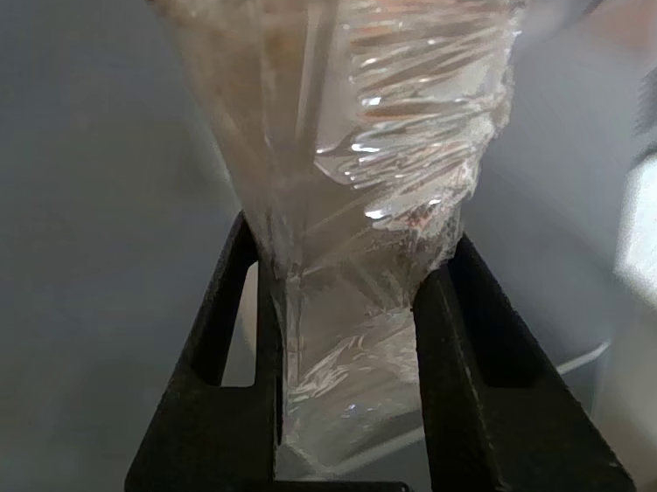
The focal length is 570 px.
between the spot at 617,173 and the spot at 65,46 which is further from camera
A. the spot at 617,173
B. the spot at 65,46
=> A
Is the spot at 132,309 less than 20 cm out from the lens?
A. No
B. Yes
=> A
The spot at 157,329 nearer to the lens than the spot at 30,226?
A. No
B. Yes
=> A
